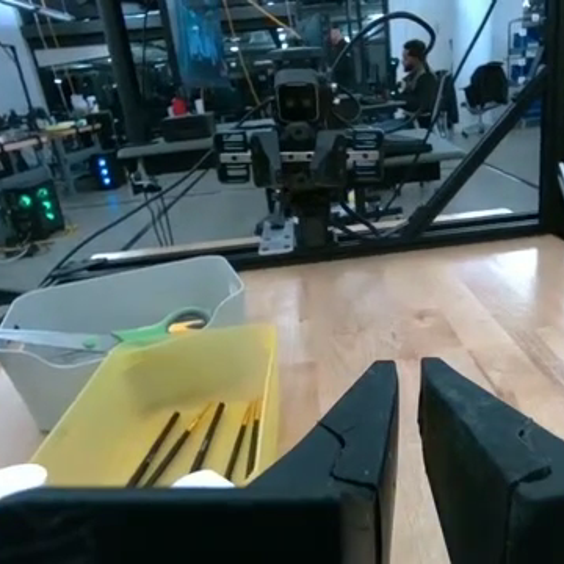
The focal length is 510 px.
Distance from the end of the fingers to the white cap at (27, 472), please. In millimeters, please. 186
